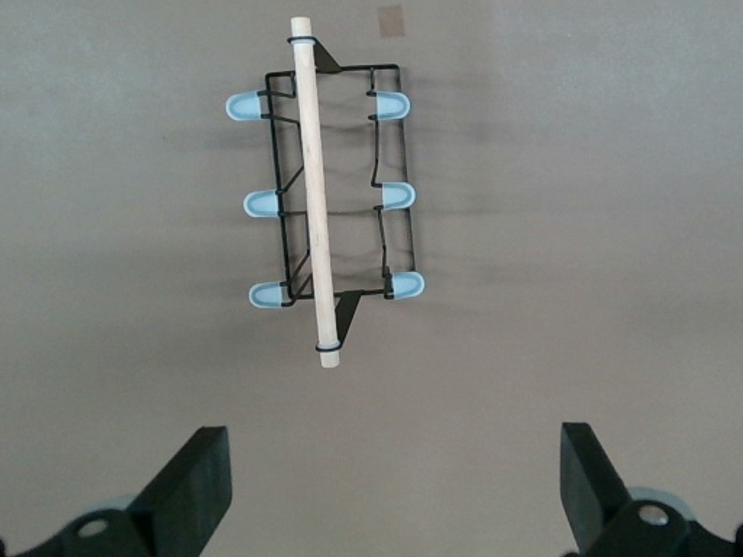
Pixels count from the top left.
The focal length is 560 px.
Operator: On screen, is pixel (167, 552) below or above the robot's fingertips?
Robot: Below.
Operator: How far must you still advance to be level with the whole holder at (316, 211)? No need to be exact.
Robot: 9 inches.
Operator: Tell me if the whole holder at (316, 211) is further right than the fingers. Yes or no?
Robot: No.
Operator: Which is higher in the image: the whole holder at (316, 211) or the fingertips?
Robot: The whole holder at (316, 211).
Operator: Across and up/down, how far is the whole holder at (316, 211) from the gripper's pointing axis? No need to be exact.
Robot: Left 3 inches; up 2 inches.
